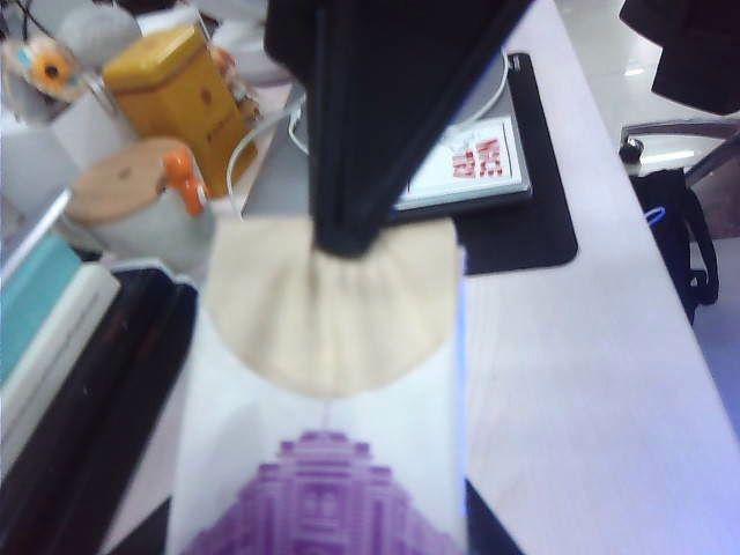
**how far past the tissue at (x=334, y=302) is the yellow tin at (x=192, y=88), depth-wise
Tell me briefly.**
Roughly 14.1 inches farther from the camera.

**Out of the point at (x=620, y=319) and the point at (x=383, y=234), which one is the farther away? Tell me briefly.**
Probably the point at (x=620, y=319).

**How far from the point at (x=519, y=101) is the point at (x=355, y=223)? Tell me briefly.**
About 17.0 inches apart.

